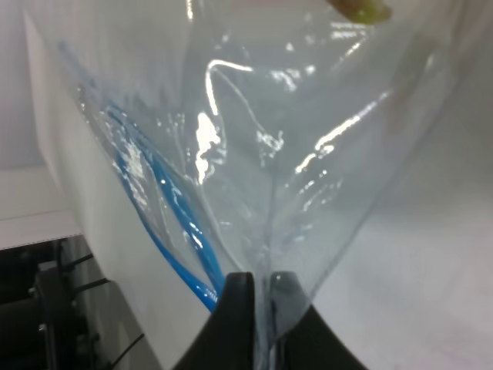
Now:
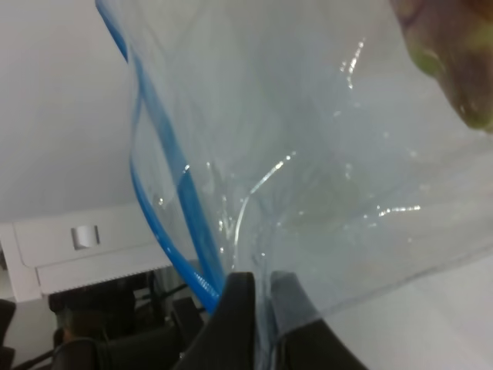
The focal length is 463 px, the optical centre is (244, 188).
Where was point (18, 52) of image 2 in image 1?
out of view
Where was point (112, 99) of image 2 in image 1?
out of view
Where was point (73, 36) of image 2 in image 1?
out of view
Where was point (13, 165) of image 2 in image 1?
out of view
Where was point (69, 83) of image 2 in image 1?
out of view
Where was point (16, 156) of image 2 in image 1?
out of view
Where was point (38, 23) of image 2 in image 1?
out of view
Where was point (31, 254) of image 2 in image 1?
out of view
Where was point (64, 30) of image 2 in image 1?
out of view
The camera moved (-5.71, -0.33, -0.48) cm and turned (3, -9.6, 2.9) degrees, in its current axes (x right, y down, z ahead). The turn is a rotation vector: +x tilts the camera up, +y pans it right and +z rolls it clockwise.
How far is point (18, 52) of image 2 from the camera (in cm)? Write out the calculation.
Same point in image 1: out of view, so can't triangulate
Depth ≈ 58.7 cm
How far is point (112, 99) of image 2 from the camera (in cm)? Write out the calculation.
Same point in image 1: out of view, so can't triangulate
Depth ≈ 65.7 cm
